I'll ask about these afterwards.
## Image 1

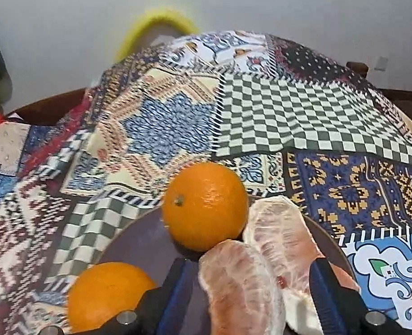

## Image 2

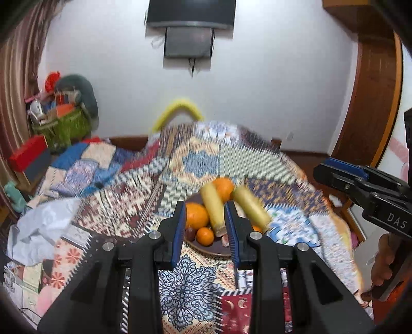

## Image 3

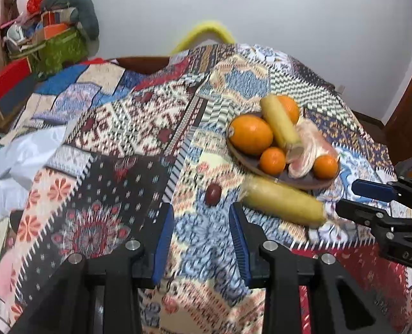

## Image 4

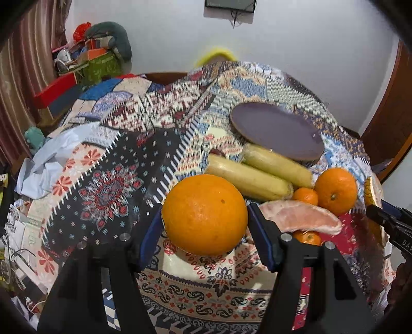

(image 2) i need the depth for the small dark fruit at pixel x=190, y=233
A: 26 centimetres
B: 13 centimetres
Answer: A
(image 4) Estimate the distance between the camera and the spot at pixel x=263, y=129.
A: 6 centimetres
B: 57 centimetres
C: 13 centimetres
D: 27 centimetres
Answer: D
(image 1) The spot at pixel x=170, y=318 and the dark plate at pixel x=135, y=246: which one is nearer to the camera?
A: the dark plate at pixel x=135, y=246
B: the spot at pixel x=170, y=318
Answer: B
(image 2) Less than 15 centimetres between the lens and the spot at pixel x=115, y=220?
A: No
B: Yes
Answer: A
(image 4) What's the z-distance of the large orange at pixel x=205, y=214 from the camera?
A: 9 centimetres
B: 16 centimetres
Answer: A
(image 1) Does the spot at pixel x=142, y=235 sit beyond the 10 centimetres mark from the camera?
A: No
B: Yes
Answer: B
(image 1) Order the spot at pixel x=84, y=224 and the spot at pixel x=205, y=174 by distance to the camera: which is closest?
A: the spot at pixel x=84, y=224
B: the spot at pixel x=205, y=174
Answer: B
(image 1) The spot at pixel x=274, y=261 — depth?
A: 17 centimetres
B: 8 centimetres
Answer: A
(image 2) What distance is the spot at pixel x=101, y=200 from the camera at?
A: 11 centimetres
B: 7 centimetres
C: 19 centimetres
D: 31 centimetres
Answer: D
